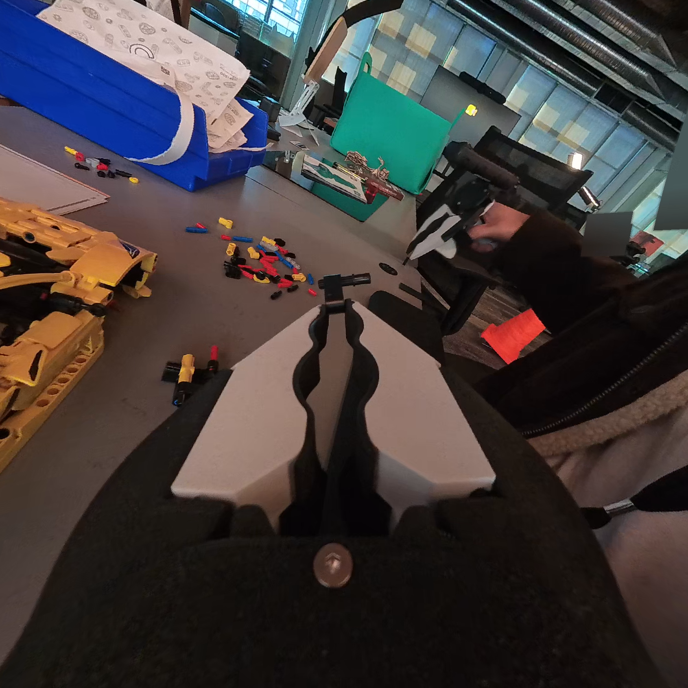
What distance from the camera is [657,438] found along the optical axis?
234 millimetres

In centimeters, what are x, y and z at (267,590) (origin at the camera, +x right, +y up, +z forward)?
(-1.1, -3.5, 4.8)

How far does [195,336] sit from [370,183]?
921 mm

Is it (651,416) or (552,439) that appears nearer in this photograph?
(651,416)

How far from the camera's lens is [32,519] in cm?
13.9

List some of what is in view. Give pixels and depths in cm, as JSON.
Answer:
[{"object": "loose pins", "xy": [263, 261], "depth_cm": 37.5}, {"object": "grey table", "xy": [187, 326], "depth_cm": 25.6}]

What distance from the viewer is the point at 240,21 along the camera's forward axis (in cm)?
485.3

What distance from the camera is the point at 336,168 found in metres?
0.963

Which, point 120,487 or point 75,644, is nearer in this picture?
point 75,644

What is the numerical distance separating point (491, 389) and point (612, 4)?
233.72 inches

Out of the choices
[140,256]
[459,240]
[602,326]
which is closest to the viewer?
[140,256]

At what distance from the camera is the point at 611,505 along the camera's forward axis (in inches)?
8.85

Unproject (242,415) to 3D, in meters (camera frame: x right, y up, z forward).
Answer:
(-0.025, -0.017, 0.080)

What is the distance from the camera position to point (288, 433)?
7.6cm

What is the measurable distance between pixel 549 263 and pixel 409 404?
48.6cm

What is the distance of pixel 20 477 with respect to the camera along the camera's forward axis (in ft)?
0.482

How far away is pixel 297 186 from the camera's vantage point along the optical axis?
66.5 centimetres

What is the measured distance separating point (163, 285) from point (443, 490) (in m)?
0.286
